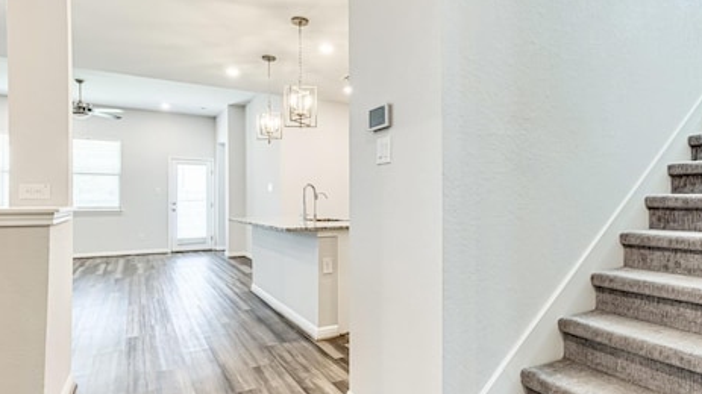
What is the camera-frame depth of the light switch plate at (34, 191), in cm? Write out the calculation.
Opposite edges: (17, 191), (50, 191)
Real size across the line of sight ≈ 18.1 cm
Size in pixels = 50 − 17 = 33 px
Focal length ≈ 440 px
Depth = focal length × real size / size in pixels = 440 × 18.1 / 33 = 241.3 cm
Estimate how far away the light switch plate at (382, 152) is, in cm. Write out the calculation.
Opposite edges: (383, 135), (383, 164)
Real size across the line of sight ≈ 13.4 cm
Size in pixels = 164 − 135 = 29 px
Depth = focal length × real size / size in pixels = 440 × 13.4 / 29 = 203.3 cm
